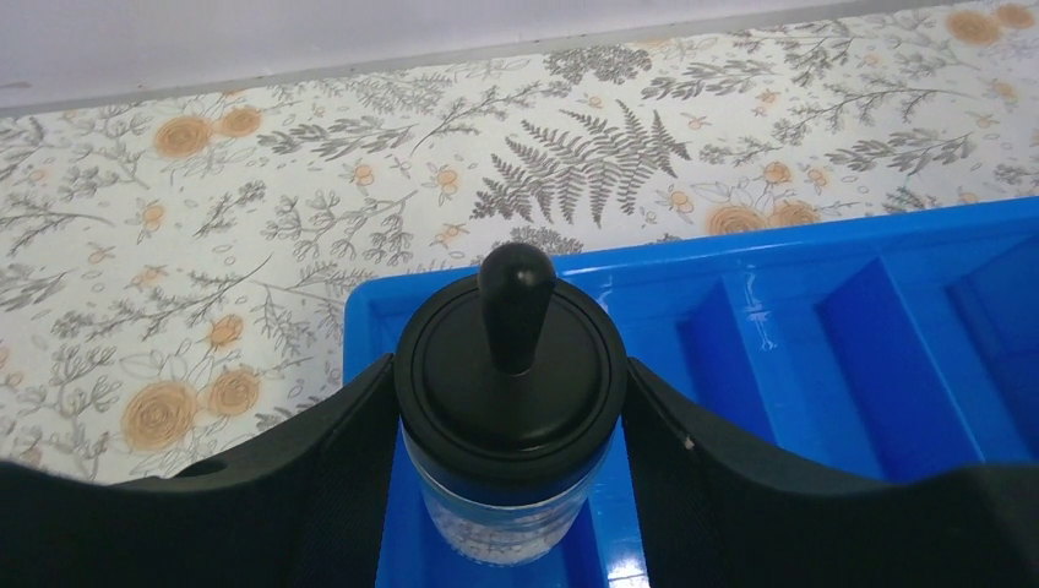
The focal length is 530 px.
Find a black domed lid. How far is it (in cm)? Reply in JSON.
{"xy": [510, 352], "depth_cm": 12.2}
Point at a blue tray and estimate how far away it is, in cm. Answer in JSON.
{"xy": [842, 331], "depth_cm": 28.2}
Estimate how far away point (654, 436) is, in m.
0.11
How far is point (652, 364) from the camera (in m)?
0.29
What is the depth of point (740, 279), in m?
0.26
